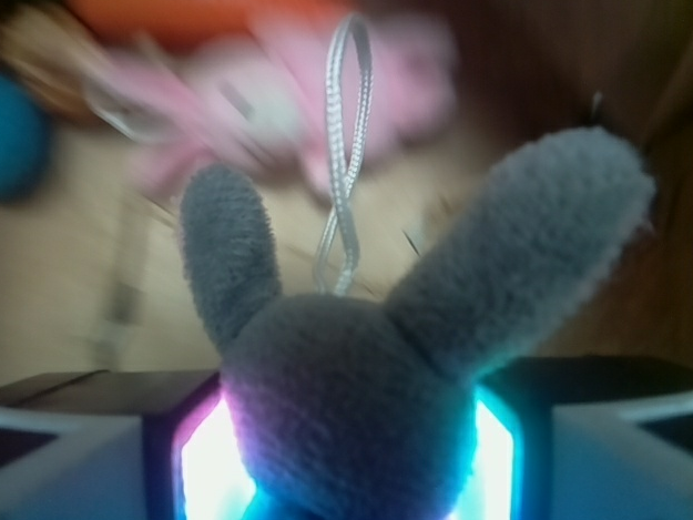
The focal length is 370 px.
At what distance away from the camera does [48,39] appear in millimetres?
108

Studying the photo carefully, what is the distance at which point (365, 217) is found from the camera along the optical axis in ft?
0.440

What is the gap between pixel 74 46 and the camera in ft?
0.362

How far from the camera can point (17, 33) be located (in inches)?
4.10

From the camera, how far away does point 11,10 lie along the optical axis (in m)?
0.102
